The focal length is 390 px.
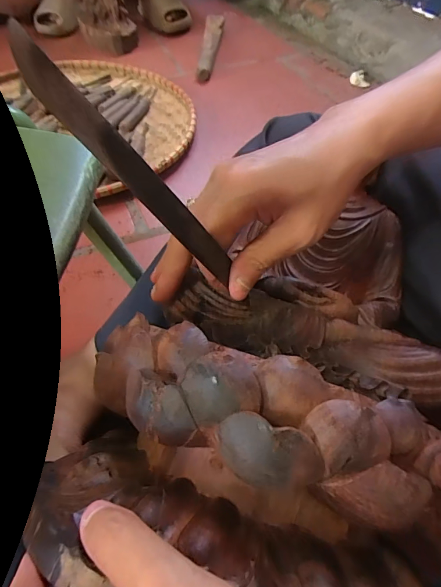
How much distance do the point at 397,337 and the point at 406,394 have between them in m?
0.043

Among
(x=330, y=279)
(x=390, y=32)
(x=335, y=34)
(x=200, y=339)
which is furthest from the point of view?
(x=335, y=34)

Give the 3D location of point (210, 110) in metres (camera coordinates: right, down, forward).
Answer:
(-0.021, -0.376, 0.790)

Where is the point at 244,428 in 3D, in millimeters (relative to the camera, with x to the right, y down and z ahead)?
(10, 56, 160)

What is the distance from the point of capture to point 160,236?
579 millimetres

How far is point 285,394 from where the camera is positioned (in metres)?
0.166

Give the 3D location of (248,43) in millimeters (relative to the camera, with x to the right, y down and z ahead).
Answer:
(70, -635, 973)

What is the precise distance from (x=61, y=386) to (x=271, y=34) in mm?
1084

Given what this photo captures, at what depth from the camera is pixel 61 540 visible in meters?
0.167

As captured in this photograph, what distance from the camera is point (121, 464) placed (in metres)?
0.210

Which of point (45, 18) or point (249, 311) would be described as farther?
point (45, 18)

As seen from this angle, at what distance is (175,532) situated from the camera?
0.546ft

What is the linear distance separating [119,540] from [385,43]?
104.9cm

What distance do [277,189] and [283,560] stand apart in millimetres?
176

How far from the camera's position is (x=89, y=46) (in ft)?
3.083

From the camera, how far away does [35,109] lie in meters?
0.740

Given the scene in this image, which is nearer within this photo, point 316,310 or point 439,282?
point 316,310

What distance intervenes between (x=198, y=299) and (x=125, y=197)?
42.0cm

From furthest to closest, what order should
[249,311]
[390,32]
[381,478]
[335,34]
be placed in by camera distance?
[335,34], [390,32], [249,311], [381,478]

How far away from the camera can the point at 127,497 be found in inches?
7.28

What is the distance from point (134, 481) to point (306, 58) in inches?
41.94

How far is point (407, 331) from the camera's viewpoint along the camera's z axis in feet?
1.116
